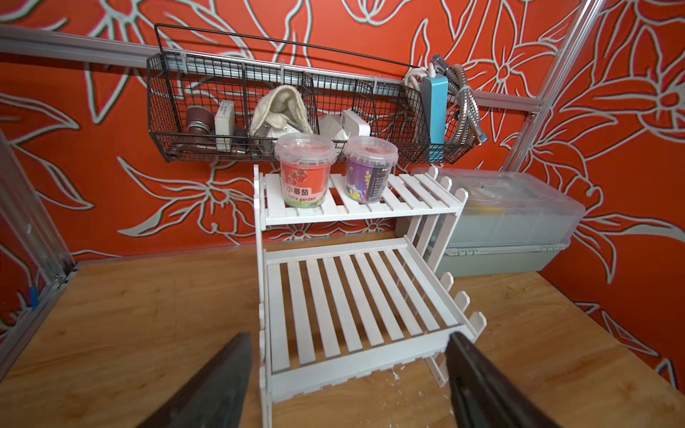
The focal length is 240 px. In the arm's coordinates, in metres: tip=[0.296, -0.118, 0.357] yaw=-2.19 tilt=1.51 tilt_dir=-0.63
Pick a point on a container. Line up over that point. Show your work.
Container: pixel (369, 152)
Spot straight below the gripper: below the picture
Offset right in the picture: about 0.029 m
Offset up in the picture: about 0.231 m
Picture right, in the arm's axes = (cos(yaw), sin(yaw)) = (cos(-2.19), sin(-2.19)) = (-0.580, -0.814)
Picture up, in the arm's axes = (-sin(yaw), cos(yaw)) = (0.814, -0.580)
Move = offset right * picture right + offset up * picture up = 0.029 * (-0.580, -0.814) + 0.231 * (0.814, -0.580) = (0.171, -0.158) m
Goal = tip + move = (0.296, -0.118) + (0.171, -0.158) = (0.467, -0.276) m
Length of the move = sqrt(0.171^2 + (-0.158)^2) = 0.233 m
Lined up before the move (within 0.02 m)? 0.233 >= 0.02, so no
